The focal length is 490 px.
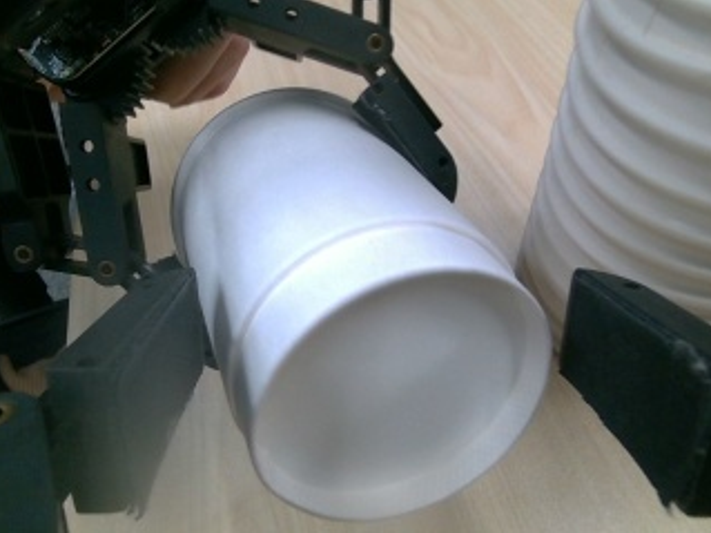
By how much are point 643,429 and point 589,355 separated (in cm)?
1.6

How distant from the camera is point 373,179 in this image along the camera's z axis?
98 mm

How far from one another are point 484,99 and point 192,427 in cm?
22.8

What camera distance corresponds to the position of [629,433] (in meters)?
0.081

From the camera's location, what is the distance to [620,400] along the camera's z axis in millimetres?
83

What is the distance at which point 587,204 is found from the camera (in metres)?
0.134

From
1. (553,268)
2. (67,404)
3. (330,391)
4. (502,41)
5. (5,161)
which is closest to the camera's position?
(67,404)

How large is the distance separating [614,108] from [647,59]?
0.016 metres

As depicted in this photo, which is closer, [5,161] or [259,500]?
[5,161]

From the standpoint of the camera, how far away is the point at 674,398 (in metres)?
0.071

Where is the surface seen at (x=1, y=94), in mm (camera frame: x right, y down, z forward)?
(-86, -42, 114)

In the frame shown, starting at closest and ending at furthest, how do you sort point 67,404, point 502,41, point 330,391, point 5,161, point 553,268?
point 67,404 → point 330,391 → point 5,161 → point 553,268 → point 502,41

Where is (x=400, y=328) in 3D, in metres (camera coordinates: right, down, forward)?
(0.007, 0.010, 0.082)

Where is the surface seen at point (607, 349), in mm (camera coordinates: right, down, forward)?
(44, 14, 86)

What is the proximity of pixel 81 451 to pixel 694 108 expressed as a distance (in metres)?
0.116

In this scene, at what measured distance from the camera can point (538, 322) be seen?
0.293 feet

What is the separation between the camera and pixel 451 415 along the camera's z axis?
0.098m

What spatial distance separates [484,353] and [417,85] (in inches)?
9.28

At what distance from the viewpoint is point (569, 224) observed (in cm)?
14.6

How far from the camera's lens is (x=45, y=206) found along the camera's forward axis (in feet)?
0.411

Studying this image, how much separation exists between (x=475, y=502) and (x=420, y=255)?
12.2cm

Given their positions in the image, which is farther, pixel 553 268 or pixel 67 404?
pixel 553 268

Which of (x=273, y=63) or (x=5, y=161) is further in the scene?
(x=273, y=63)
